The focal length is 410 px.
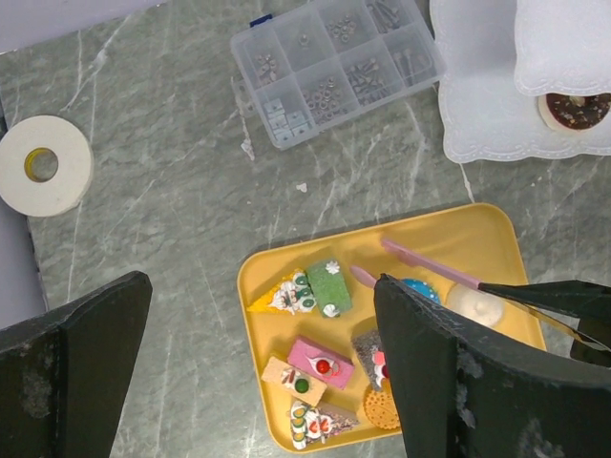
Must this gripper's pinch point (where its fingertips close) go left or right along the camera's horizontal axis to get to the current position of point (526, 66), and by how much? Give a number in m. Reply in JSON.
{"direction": "right", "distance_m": 0.195}

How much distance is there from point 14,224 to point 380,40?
0.482m

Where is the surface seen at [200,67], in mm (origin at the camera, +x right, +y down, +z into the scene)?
(-127, -194, 487)

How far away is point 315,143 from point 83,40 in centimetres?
31.5

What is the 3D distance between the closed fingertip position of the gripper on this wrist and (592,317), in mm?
236

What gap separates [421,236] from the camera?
47.1 centimetres

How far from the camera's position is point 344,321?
46.1cm

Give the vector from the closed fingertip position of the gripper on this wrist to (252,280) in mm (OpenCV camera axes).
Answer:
(-44, 39, 314)

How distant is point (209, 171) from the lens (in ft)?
1.563

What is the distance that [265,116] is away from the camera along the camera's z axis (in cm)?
44.1

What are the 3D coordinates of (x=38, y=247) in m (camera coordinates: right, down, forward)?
(-0.317, 0.022, 0.465)

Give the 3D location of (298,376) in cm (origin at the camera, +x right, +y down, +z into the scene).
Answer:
(-0.8, 15.1, 42.0)

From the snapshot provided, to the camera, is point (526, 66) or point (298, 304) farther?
point (298, 304)

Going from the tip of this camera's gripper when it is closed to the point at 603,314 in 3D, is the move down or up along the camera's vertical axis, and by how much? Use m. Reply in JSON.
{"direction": "down", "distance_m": 0.035}

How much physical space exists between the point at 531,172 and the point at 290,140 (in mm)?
275

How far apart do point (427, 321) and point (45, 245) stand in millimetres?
498

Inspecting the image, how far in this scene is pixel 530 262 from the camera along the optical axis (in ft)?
1.552

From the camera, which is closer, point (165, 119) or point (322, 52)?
point (322, 52)

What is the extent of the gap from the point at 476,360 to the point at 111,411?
9.6 cm

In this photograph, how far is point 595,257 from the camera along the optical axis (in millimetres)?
475

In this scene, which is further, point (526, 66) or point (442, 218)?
point (442, 218)

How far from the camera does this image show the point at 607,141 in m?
0.468

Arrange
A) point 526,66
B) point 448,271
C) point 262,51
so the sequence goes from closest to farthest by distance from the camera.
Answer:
1. point 526,66
2. point 448,271
3. point 262,51

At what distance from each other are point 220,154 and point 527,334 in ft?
1.303

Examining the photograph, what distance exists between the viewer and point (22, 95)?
0.481m

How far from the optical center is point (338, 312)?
42.0 cm

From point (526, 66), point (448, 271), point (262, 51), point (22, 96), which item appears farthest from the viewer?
point (22, 96)
